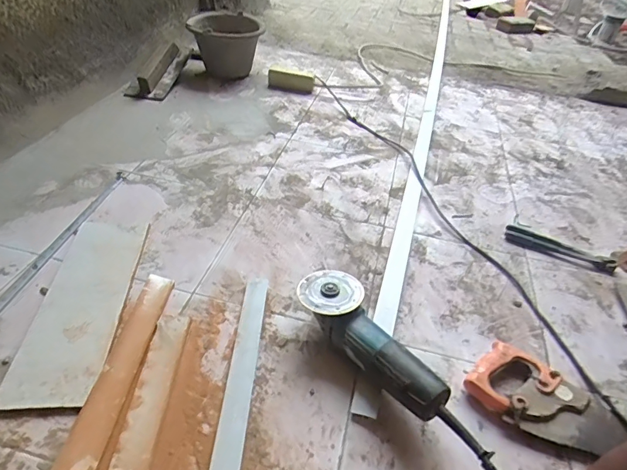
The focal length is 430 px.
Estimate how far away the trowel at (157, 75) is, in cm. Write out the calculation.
Endpoints: (124, 95), (199, 52)
True span ≈ 28.8 cm
Span in the image = √((199 − 124)² + (95 − 52)²) = 86 px
Distance from the camera = focal length × true span ÷ span in the image = 430 × 28.8 ÷ 86 = 144.0 cm
